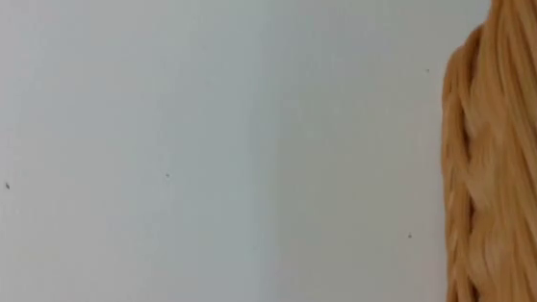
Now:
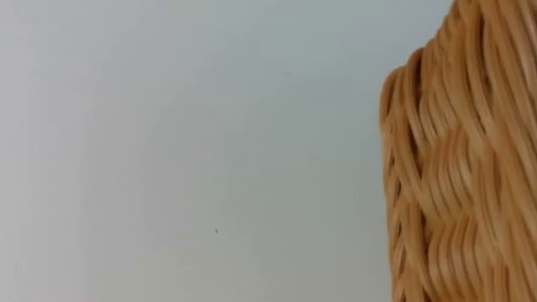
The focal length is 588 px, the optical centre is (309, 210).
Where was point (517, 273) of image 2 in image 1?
moved
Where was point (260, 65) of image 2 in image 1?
out of view
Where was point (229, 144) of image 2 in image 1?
[40, 16]
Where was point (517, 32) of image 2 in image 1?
moved
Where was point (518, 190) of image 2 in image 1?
moved
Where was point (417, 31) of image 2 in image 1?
out of view
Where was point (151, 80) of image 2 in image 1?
out of view
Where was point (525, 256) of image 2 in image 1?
moved
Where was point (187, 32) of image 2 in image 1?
out of view
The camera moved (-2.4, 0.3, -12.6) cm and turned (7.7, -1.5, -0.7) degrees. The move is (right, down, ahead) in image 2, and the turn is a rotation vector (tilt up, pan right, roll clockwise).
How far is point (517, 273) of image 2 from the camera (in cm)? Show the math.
Same point in image 1: it moved, so can't triangulate
Depth ≈ 10.9 cm
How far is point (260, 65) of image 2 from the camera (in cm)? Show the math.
Same point in image 1: out of view, so can't triangulate
Depth ≈ 29.4 cm
